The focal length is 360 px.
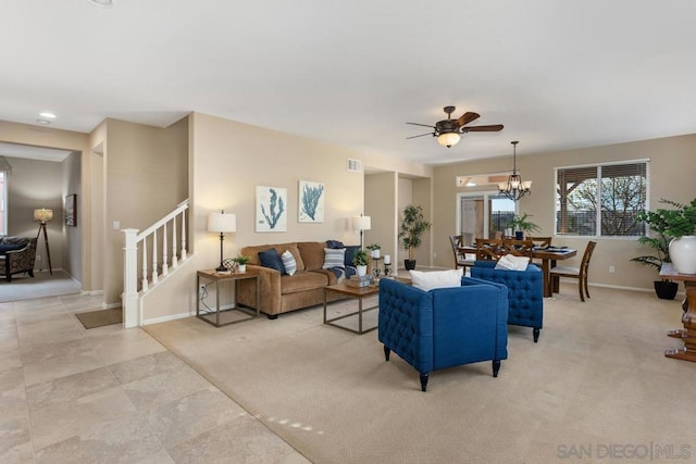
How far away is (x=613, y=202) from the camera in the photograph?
6.76 m

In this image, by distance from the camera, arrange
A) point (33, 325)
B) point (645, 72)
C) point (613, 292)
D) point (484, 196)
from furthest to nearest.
1. point (484, 196)
2. point (613, 292)
3. point (33, 325)
4. point (645, 72)

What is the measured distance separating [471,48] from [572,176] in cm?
551

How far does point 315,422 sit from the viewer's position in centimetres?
225

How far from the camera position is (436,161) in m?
8.50

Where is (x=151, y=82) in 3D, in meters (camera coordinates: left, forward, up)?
(2.06, 3.74, 1.58)

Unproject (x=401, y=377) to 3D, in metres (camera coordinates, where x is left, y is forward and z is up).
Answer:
(-0.44, 2.88, -1.18)

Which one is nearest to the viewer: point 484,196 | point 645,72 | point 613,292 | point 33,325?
point 645,72

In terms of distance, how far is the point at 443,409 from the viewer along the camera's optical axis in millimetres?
2400

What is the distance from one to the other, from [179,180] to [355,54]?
151 inches

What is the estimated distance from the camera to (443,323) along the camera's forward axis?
2670 millimetres

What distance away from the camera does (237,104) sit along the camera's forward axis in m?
4.47

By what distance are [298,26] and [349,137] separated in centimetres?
349

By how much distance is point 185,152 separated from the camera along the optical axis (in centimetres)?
550

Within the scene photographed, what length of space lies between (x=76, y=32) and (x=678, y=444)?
16.1 feet

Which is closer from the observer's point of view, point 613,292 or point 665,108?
point 665,108

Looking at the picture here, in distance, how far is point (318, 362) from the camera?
320cm

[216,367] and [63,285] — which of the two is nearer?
[216,367]

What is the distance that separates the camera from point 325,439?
207cm

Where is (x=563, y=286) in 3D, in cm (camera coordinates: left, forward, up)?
(-413, 679, -104)

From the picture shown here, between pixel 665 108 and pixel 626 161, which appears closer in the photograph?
pixel 665 108

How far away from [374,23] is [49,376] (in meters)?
3.79

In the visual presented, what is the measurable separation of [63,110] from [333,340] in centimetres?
468
